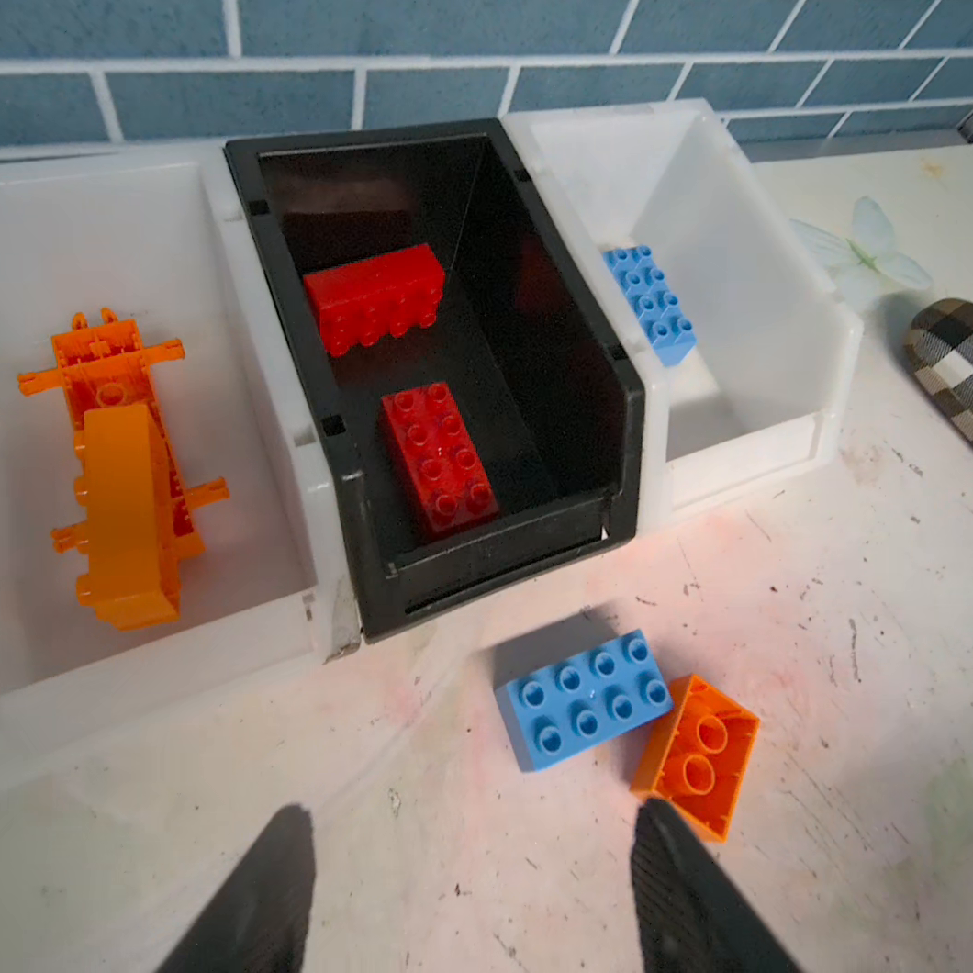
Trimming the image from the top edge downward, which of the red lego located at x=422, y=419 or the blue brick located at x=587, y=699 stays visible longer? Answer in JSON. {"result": "the blue brick"}
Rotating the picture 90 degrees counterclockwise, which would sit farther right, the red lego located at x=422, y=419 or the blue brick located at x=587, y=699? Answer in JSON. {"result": "the blue brick"}
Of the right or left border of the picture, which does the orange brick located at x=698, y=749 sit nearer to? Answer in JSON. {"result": "right"}
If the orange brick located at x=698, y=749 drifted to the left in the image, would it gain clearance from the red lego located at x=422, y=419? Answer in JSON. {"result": "no"}
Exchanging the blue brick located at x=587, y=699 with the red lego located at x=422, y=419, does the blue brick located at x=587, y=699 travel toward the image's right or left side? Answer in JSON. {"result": "left"}
